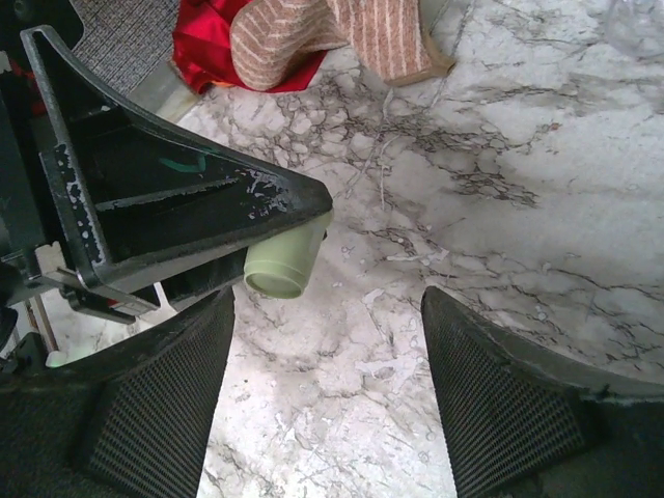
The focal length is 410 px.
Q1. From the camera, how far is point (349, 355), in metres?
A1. That's 0.292 metres.

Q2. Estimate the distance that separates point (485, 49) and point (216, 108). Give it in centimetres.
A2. The distance is about 33.4 centimetres.

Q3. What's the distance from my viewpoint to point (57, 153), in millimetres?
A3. Estimated at 127 millimetres.

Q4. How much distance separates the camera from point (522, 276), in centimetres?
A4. 26.3 centimetres.

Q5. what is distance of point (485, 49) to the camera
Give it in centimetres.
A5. 36.5 centimetres, roughly.

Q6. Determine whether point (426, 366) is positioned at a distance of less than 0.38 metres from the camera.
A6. yes

